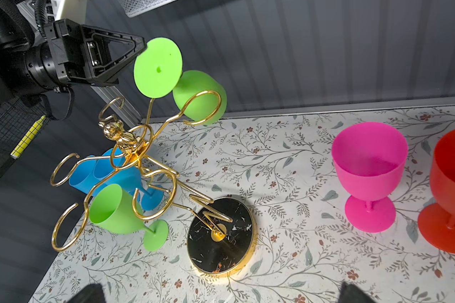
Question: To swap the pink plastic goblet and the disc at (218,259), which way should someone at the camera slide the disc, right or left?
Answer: Right

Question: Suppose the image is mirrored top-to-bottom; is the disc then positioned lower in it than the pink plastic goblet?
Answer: No

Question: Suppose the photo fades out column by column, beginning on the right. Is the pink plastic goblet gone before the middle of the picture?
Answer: Yes

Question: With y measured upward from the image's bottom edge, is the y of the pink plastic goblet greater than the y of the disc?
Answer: Yes

